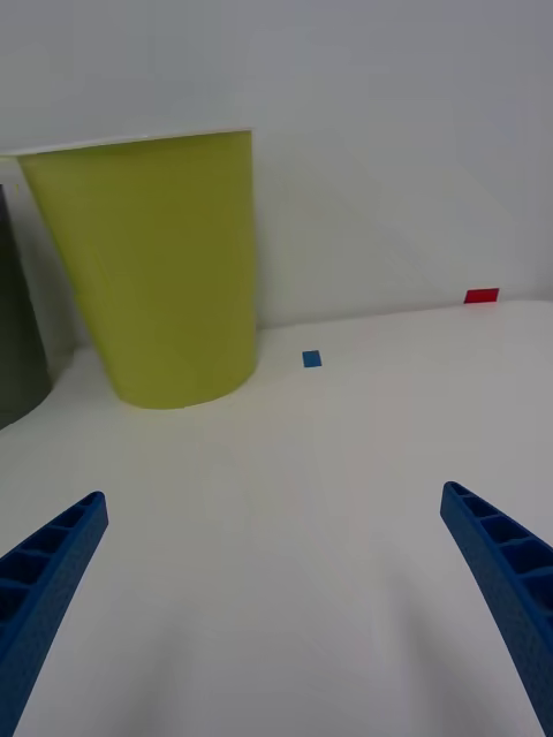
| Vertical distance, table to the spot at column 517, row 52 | 277 millimeters |
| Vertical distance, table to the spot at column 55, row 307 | 57 millimeters |
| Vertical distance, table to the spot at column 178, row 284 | 121 millimeters |
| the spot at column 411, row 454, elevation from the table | 0 millimeters |
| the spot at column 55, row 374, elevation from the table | 0 millimeters |
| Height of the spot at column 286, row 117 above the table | 238 millimeters |
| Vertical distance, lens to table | 226 millimeters |
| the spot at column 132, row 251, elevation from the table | 152 millimeters |
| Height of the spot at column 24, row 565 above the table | 127 millimeters |
